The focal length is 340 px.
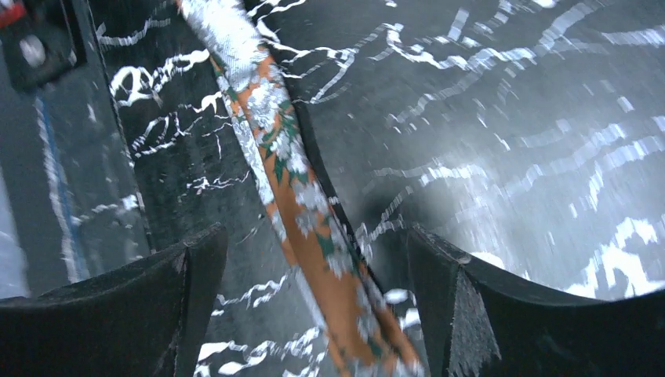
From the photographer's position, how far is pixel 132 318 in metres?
0.078

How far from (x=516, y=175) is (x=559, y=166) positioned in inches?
0.84

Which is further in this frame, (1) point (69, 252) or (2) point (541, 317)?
(1) point (69, 252)

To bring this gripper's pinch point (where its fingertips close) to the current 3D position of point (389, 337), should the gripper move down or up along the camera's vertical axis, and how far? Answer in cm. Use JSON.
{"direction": "down", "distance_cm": 6.4}

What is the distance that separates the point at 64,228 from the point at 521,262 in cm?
32.0

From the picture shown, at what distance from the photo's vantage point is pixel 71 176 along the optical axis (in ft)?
0.862

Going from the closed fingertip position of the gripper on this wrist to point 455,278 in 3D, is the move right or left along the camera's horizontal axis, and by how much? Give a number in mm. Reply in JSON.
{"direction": "right", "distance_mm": 42}

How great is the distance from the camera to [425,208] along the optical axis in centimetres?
19.4

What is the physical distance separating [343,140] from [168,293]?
0.452 feet

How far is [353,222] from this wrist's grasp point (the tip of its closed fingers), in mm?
59

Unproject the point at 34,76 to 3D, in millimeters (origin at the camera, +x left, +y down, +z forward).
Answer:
(239, -92, 268)

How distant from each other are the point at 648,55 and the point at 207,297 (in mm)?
235

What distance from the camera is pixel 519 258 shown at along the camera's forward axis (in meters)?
0.181

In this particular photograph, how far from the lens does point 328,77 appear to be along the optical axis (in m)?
0.211

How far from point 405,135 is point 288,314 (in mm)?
131

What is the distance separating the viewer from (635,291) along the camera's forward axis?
6.60 inches

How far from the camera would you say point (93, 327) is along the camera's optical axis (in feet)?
0.214

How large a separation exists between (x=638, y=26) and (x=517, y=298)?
189mm

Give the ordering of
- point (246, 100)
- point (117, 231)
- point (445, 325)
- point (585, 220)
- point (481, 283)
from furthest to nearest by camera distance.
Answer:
point (117, 231) → point (246, 100) → point (585, 220) → point (445, 325) → point (481, 283)

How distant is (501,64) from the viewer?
7.32 inches

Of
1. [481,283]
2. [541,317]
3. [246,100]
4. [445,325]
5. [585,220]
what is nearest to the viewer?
[541,317]

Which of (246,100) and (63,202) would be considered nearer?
(246,100)

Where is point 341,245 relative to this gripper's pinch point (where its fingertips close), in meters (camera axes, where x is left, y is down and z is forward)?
(-0.013, 0.012, 0.042)

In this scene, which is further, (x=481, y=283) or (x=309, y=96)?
(x=309, y=96)

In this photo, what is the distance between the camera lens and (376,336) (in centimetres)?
18.7

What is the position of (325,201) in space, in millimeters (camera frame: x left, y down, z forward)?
(4, 5, 196)

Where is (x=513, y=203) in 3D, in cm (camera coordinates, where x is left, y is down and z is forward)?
(-9.7, 0.6, 18.3)
